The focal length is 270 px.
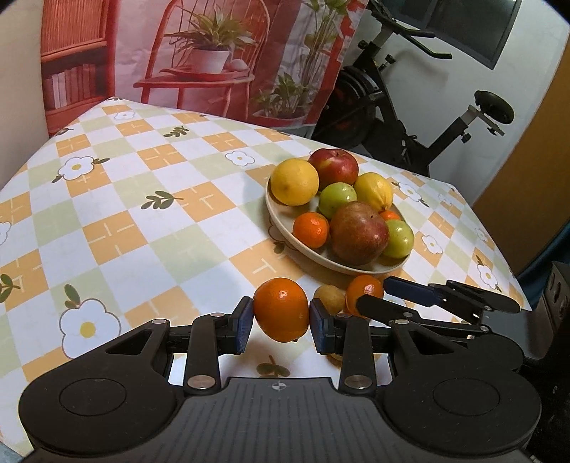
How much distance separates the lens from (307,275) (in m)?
0.26

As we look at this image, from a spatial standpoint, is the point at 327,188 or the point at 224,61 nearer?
the point at 327,188

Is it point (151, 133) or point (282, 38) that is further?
point (282, 38)

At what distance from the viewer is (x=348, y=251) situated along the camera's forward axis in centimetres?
25.3

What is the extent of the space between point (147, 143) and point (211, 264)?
0.772ft

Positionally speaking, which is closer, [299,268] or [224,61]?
[299,268]

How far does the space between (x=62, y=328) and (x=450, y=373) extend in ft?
0.80

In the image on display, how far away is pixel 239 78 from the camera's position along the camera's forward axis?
2.716 ft

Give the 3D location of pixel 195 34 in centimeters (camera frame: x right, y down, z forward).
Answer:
(-25.0, -61.7, 58.6)

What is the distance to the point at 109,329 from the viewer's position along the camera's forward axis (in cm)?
16.9

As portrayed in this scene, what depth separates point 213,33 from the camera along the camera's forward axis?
62.0cm

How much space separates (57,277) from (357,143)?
4.650ft

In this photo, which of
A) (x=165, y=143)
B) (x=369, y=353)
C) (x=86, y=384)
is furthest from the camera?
(x=165, y=143)

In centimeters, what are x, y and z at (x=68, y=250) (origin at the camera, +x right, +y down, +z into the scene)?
(-20.3, 0.9, 19.6)

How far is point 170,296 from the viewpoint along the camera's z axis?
0.21 meters

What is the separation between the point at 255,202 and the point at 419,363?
0.901 ft

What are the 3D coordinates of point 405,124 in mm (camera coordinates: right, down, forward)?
(726, -671, 1308)

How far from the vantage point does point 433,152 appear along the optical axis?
3.391ft

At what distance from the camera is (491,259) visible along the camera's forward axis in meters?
0.40

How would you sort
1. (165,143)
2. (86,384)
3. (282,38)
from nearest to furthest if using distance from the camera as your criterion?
(86,384)
(165,143)
(282,38)

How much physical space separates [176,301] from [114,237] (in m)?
0.10

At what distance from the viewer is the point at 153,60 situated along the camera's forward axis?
0.57 metres

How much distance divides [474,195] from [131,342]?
5.301ft
